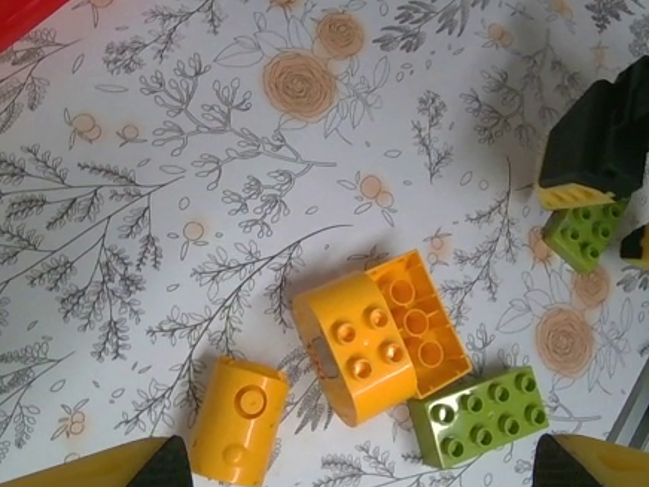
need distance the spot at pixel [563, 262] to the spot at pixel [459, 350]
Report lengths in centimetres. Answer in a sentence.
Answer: Taking depth into account, the spot at pixel [563, 262] and the spot at pixel [459, 350] are 10.0 centimetres apart.
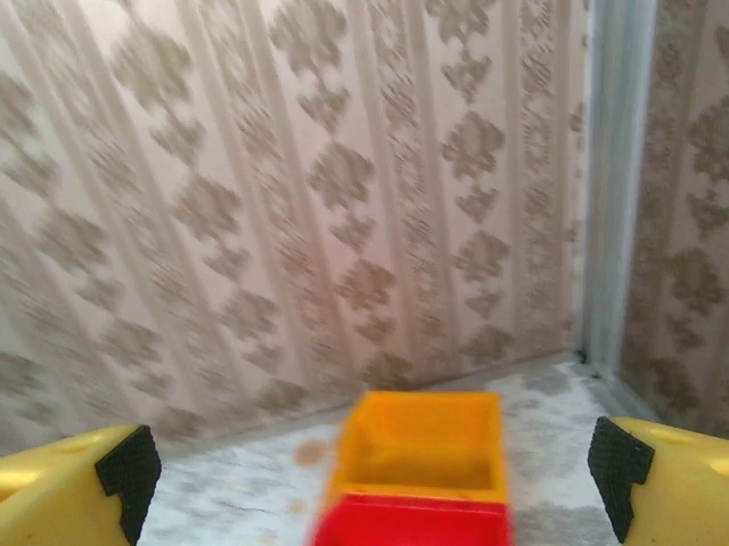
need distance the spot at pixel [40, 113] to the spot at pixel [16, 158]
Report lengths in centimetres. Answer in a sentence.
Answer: Taking depth into account, the spot at pixel [40, 113] and the spot at pixel [16, 158] are 5.1 centimetres apart.
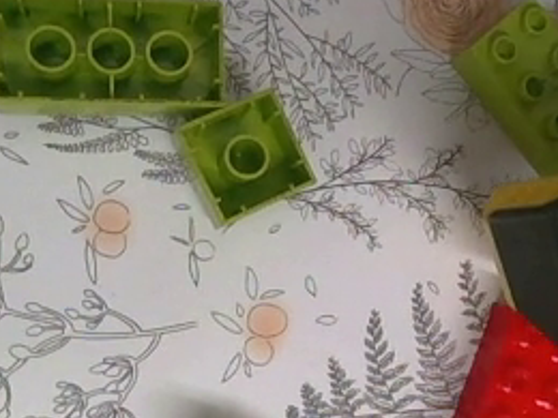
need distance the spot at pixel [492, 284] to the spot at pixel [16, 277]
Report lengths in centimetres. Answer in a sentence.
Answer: Taking depth into account, the spot at pixel [492, 284] and the spot at pixel [16, 277] are 15.5 centimetres apart.
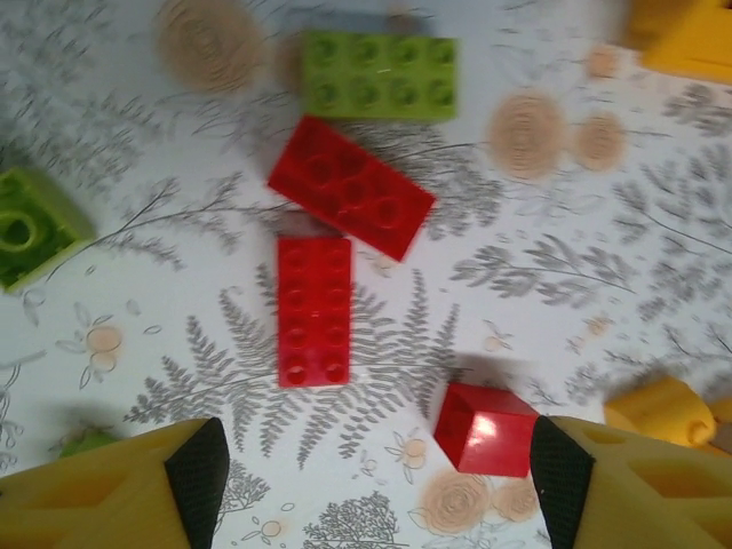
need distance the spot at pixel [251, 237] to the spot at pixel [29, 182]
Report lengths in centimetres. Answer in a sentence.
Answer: Taking depth into account, the spot at pixel [251, 237] and the spot at pixel [29, 182] are 7.9 centimetres apart.
